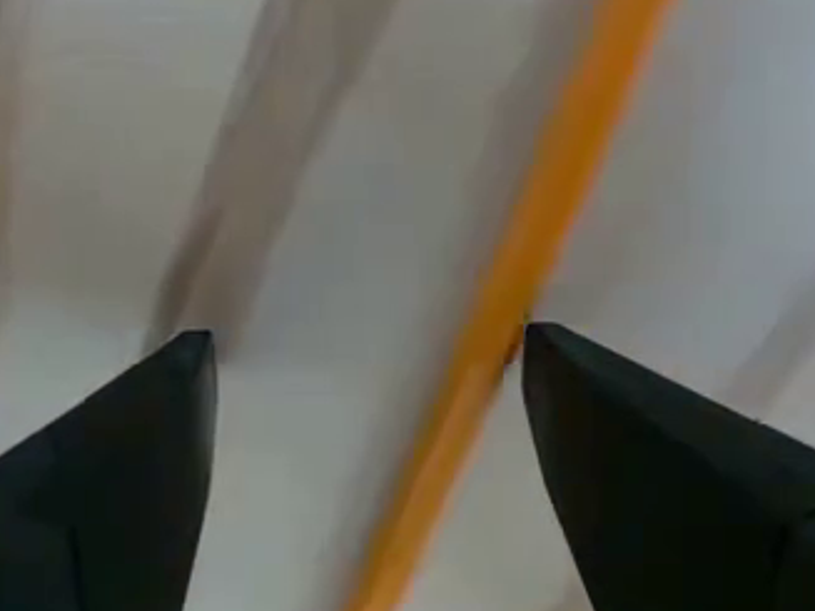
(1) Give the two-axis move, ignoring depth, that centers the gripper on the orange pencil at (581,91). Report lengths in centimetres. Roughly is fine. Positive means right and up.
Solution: [3, 4]
